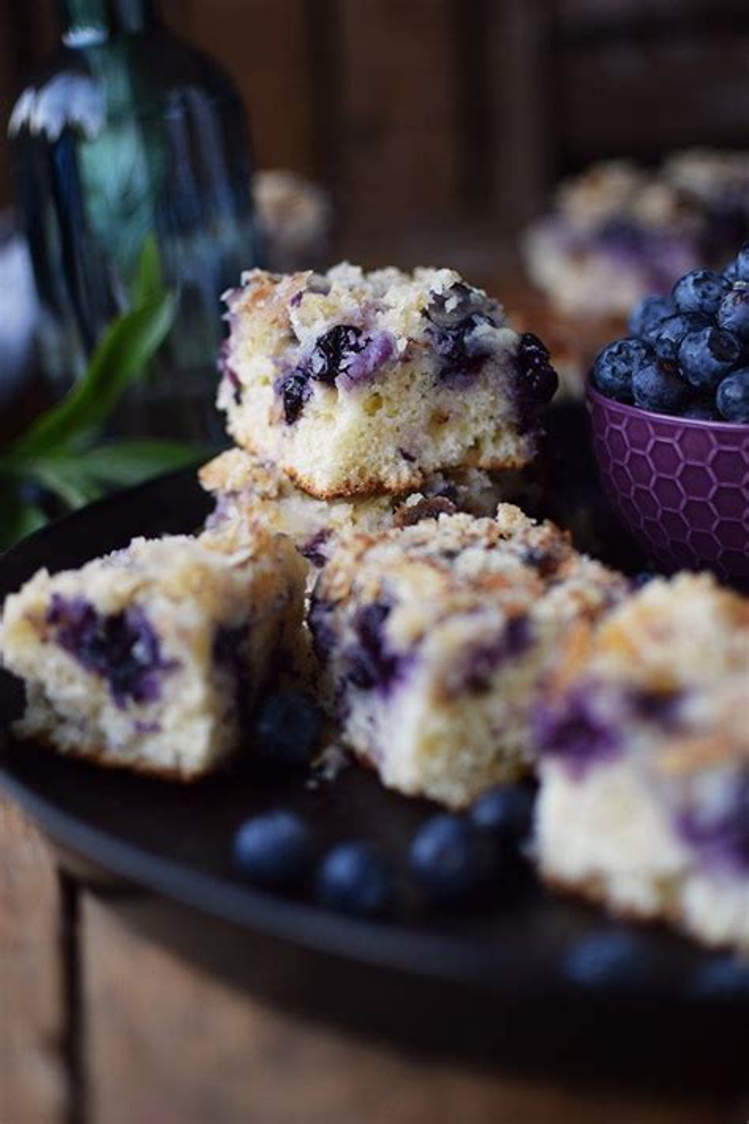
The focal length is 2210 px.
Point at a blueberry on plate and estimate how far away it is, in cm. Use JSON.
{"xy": [452, 859], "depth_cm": 34.1}
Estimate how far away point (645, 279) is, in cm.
74.4
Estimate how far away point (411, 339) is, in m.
0.43
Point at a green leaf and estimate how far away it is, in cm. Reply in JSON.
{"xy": [101, 378], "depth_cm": 55.4}
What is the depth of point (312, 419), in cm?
43.5
